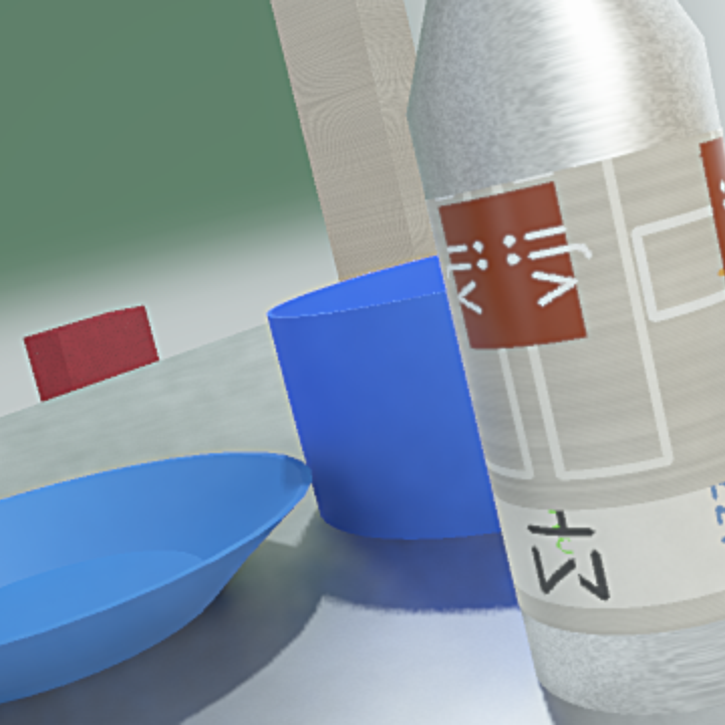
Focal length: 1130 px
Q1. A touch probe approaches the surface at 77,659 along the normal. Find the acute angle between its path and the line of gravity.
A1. 37 deg

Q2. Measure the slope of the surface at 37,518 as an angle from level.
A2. 35 deg

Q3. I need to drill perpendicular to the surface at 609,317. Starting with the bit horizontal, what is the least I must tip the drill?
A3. 0 deg

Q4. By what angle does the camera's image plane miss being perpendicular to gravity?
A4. 82 deg

